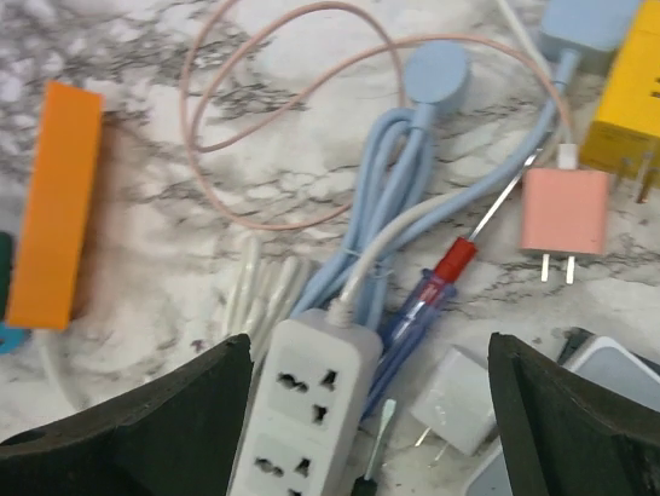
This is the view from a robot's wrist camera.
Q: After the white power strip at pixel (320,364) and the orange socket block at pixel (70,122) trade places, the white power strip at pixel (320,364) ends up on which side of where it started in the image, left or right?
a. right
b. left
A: b. left
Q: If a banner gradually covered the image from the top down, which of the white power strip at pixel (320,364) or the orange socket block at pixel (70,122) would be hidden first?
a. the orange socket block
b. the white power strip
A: a. the orange socket block
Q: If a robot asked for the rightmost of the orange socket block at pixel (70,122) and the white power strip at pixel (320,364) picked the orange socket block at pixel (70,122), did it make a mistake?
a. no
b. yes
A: b. yes
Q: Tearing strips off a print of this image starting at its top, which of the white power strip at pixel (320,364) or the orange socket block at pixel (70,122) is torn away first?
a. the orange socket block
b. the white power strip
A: a. the orange socket block
